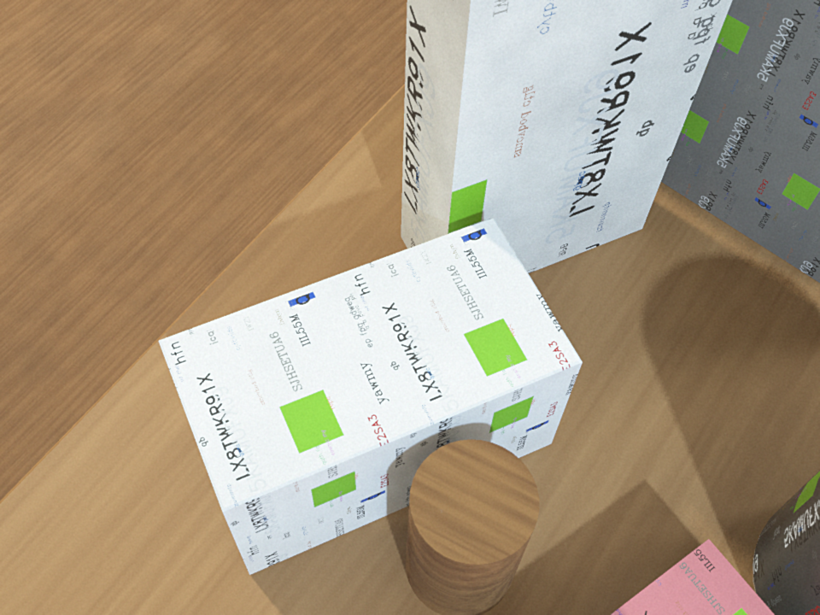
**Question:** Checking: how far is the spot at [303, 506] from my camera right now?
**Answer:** 323 mm.

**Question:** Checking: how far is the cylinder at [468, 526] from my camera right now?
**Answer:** 298 mm.

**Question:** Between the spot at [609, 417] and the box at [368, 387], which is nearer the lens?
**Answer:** The box at [368, 387].

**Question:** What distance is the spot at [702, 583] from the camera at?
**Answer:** 324 mm.

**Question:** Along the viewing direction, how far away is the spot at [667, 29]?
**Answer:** 323 mm.

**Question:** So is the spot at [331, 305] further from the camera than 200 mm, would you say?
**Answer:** Yes.

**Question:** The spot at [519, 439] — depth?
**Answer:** 364 mm.

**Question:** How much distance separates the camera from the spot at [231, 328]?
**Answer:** 328 mm.

